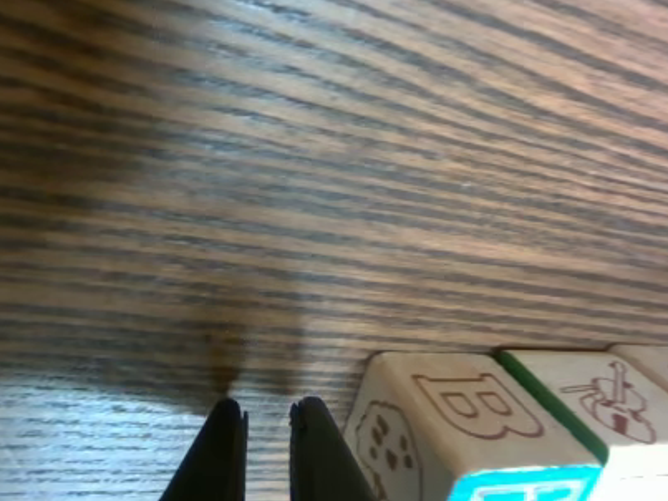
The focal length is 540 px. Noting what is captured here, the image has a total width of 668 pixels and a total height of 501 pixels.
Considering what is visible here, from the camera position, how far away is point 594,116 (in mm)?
102

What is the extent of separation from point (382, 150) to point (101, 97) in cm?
4.4

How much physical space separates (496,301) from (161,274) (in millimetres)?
67

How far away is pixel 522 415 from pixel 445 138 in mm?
53

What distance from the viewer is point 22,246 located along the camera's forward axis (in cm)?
7.3

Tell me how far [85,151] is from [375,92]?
1.74 inches

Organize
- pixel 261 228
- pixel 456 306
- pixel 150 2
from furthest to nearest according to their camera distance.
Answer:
pixel 456 306, pixel 261 228, pixel 150 2

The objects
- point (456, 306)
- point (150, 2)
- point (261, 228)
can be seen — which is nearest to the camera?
point (150, 2)

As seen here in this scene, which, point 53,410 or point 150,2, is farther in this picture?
point 53,410

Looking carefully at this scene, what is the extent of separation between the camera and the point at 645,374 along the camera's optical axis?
129 mm

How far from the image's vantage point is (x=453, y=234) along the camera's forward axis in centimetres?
10.2

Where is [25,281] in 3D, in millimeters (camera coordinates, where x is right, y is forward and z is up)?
(-46, 75, -5)

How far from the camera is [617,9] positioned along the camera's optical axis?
9.4 cm

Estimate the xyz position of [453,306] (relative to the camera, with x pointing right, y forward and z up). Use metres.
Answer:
(0.023, 0.110, -0.011)

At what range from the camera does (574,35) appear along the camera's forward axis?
3.67 inches

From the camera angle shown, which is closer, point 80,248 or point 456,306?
point 80,248

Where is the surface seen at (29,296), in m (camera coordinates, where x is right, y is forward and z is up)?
(-0.046, 0.076, -0.007)

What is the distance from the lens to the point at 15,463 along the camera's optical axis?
0.290 feet

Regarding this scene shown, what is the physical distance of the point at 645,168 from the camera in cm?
11.3

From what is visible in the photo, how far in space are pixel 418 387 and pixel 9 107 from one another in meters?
0.082

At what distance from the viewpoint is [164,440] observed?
0.098 metres

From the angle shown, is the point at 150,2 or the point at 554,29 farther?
the point at 554,29
